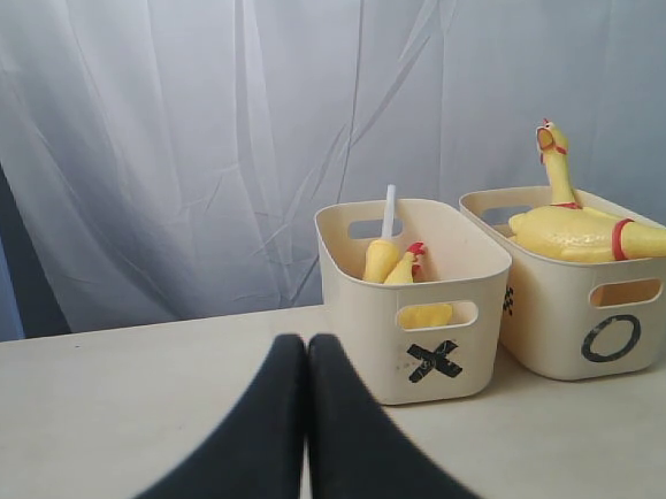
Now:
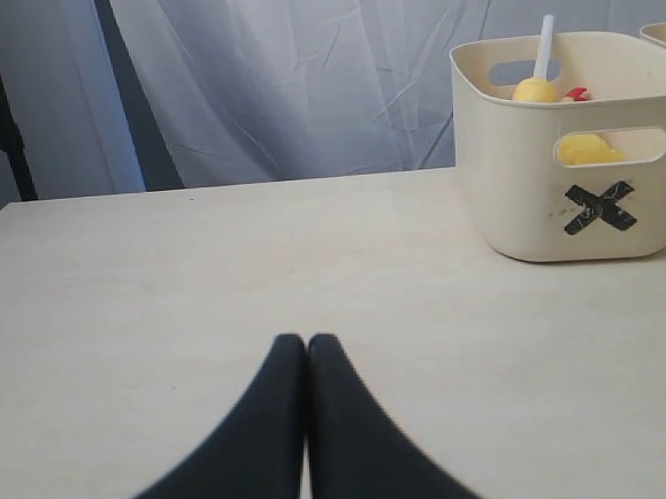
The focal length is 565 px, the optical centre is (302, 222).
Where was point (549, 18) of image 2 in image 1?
[391, 187]
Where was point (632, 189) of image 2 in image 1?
[456, 345]
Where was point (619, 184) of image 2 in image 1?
[446, 342]
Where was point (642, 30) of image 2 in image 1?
[461, 200]
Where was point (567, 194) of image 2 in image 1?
[409, 351]
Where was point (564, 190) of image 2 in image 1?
[406, 348]
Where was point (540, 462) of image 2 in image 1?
out of view
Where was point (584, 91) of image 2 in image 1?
[422, 245]
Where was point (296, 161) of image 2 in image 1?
[180, 289]
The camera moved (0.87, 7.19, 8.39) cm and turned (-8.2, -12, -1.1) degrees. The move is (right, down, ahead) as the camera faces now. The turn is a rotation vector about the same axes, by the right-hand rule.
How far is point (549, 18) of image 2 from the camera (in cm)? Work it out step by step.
Match in image 1: (391, 187)
Lens distortion: small
With the camera's turn undone = (391, 187) rotated by (8.2, 12, 1.1) degrees = (523, 103)
Parallax in y = 103 − 18 = 85 px
Pixels from centre = 103 − 222 = -119 px
Depth = (focal length × move down − pixels from centre × move ahead) ÷ parallax = (565 × 7.19 − (-119) × 8.39) ÷ 85 = (4062.35 − (-998.41)) ÷ 85 = 5060.76 ÷ 85 = 59.5 cm
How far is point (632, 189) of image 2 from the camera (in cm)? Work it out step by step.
Match in image 1: (456, 345)
Lens distortion: small
With the camera's turn undone = (456, 345) rotated by (8.2, 12, 1.1) degrees = (586, 273)
Parallax in y = 273 − 189 = 84 px
Pixels from centre = 273 − 222 = 51 px
Depth = (focal length × move down − pixels from centre × move ahead) ÷ parallax = (565 × 7.19 − 51 × 8.39) ÷ 84 = (4062.35 − 427.89) ÷ 84 = 3634.46 ÷ 84 = 43.3 cm
